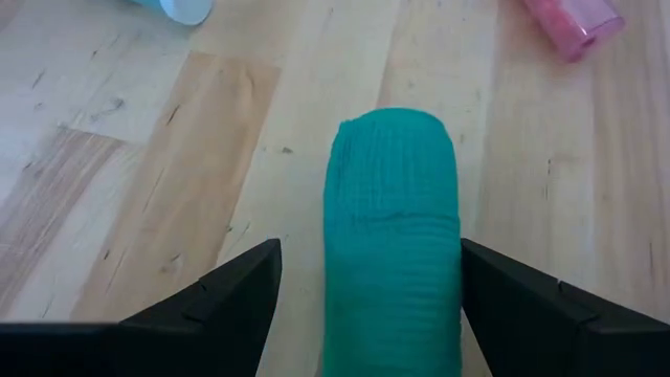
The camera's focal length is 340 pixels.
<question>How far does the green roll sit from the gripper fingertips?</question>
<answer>0.7 inches.</answer>
